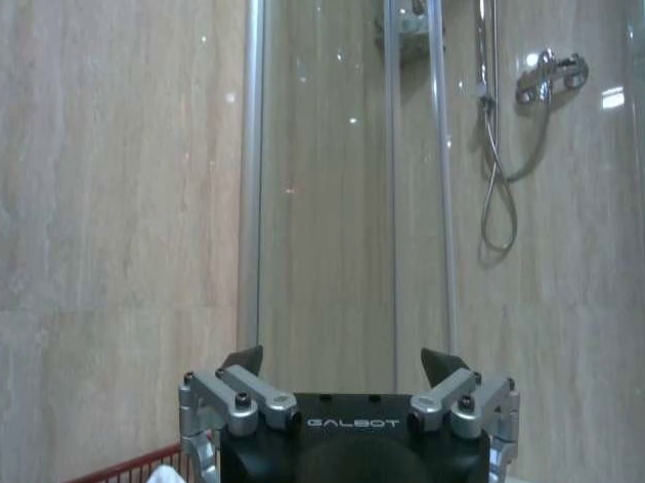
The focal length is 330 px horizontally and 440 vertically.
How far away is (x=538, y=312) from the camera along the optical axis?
63.4 centimetres

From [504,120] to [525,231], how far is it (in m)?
0.17

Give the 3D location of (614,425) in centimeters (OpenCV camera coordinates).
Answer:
(52.5, 24.8, 58.7)

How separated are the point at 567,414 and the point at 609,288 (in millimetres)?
191

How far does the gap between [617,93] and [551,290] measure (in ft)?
0.97

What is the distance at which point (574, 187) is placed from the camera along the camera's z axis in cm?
62.2

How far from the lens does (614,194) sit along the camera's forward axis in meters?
0.60

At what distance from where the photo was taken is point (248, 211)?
22.39 inches

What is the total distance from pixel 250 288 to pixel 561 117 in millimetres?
632

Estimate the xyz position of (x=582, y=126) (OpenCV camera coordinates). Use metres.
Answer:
(0.491, -0.163, 0.622)

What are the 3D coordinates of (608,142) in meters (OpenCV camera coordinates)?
(0.531, -0.137, 0.609)

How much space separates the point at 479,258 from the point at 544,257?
114mm

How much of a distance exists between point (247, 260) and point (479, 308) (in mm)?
466

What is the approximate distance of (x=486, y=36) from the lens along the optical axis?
685 mm

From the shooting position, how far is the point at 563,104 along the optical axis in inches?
24.87

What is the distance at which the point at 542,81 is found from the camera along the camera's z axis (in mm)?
643

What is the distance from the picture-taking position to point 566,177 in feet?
2.06

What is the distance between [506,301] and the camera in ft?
2.15
